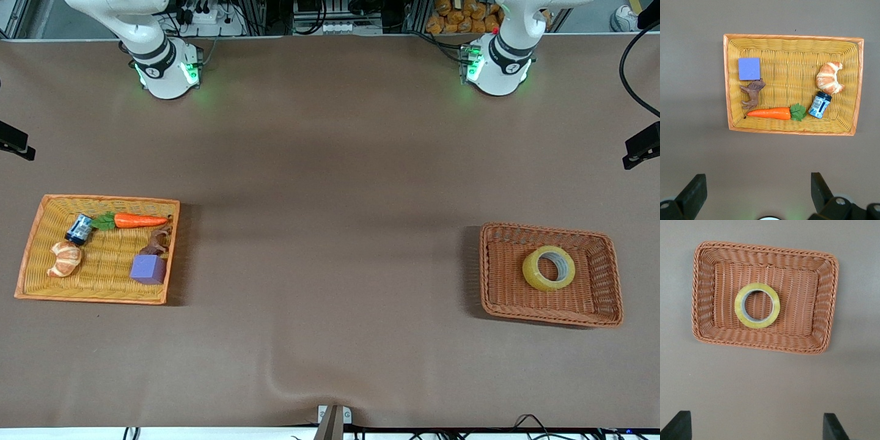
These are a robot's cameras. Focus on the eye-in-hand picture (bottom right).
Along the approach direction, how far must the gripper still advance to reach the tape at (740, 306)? About 408 mm
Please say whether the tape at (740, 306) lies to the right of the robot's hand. No
